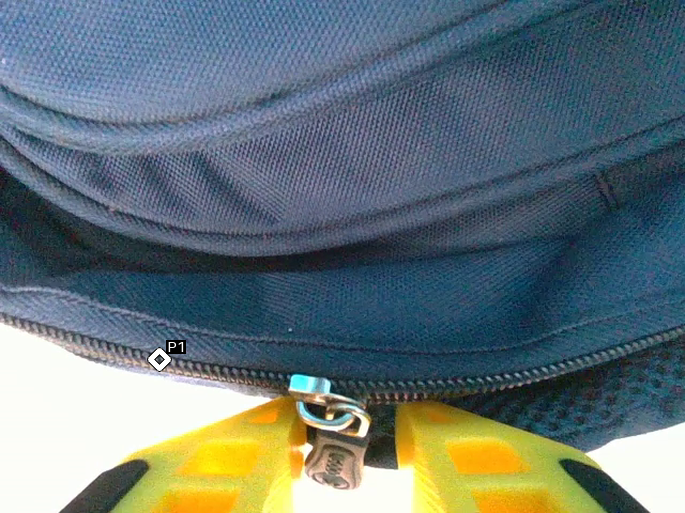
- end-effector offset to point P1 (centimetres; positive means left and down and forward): [3, -2, -1]
